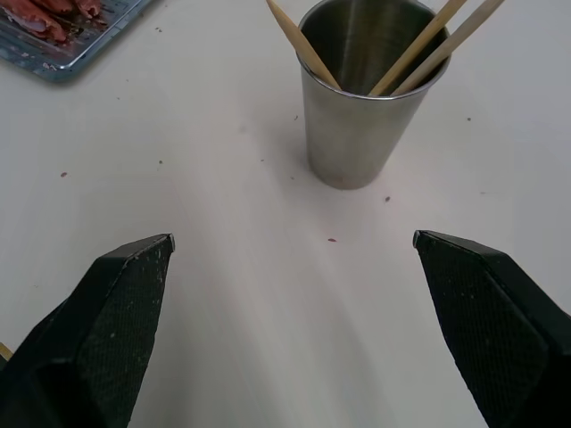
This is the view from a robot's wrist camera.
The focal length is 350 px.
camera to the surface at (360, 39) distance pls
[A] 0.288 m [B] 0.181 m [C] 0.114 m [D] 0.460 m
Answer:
[B]
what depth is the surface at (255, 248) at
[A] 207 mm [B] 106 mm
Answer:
[A]
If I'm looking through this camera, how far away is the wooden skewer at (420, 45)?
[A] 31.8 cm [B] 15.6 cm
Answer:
[B]
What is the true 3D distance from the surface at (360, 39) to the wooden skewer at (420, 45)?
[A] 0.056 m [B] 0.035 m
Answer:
[B]
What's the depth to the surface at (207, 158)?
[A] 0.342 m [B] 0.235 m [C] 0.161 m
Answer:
[B]
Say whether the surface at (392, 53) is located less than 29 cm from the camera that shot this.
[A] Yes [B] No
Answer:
[A]
